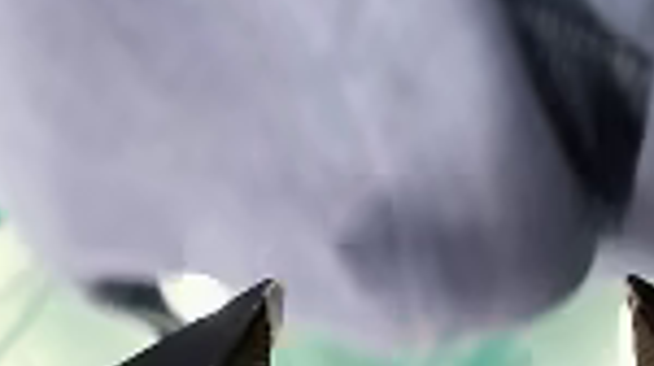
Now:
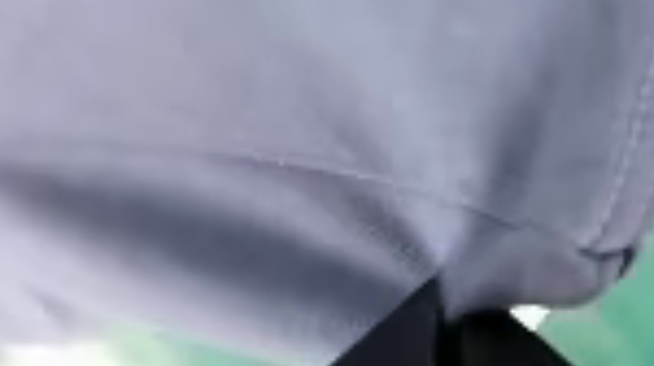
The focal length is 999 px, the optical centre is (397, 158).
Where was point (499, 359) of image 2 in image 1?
on the gripper
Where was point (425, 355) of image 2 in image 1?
on the gripper
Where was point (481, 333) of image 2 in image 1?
on the gripper
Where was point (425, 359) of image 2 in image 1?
on the gripper
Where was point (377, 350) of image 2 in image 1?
on the gripper
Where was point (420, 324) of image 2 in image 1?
on the gripper
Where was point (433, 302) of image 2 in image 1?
on the gripper
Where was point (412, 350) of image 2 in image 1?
on the gripper
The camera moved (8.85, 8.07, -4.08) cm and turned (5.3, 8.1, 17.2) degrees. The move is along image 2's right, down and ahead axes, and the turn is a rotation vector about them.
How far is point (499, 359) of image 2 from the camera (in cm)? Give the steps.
Match in image 1: it moves with the camera, so can't triangulate
Depth by eye ≈ 13.2 cm
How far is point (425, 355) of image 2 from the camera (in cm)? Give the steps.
Match in image 1: it moves with the camera, so can't triangulate
Depth by eye ≈ 13.4 cm
